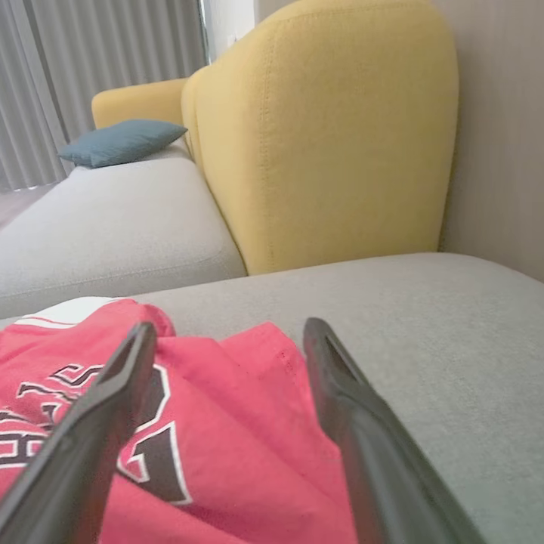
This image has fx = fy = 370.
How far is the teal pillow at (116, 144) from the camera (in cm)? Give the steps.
True span: about 52.5 cm
Opposite edges: (68, 160), (178, 125)
Span in pixels = sqrt((178 - 68)^2 + (160 - 125)^2) = 115 px
Depth = focal length * true span / span in pixels = 370 * 52.5 / 115 = 168.9 cm
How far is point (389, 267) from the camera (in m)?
0.454
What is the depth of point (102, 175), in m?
1.322
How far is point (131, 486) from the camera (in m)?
0.188
